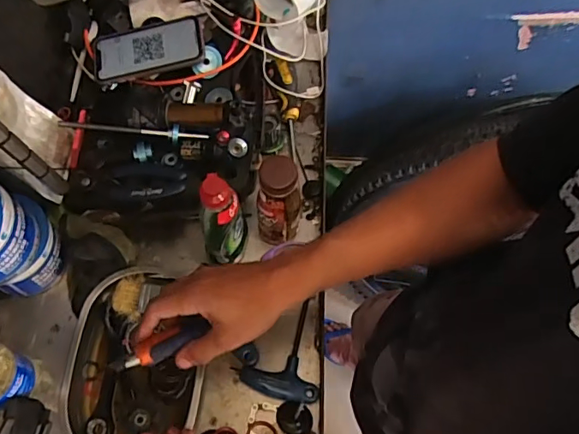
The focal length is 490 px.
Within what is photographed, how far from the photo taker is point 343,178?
50.01 inches

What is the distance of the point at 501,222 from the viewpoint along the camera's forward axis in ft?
1.49

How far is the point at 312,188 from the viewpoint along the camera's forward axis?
2.149 ft

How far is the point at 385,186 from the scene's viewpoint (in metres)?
1.06

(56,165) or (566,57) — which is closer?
(56,165)

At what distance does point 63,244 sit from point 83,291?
0.205ft

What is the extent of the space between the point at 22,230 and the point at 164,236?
185 mm

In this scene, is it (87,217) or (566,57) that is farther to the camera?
(566,57)

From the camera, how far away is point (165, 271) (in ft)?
1.91

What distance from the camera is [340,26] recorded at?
0.88 m

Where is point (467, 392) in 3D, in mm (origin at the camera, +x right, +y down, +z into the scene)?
(123, 123, 366)

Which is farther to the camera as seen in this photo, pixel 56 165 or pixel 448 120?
pixel 448 120

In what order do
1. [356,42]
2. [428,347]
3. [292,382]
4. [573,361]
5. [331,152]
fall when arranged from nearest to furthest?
1. [573,361]
2. [428,347]
3. [292,382]
4. [356,42]
5. [331,152]

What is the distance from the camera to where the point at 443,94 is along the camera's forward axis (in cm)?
107.5

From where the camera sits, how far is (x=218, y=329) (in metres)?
0.45

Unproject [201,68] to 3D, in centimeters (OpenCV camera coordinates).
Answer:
(-11.7, -19.8, 64.3)

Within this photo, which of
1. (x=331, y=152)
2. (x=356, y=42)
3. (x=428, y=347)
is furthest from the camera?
(x=331, y=152)

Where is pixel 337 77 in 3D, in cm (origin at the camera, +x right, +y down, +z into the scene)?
(9.0, -27.5, 99.2)

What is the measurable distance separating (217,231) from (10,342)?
0.984 ft

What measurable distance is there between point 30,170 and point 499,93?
93.5 centimetres

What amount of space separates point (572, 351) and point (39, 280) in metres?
0.52

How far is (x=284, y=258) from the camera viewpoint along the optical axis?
0.46m

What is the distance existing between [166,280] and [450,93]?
767 millimetres
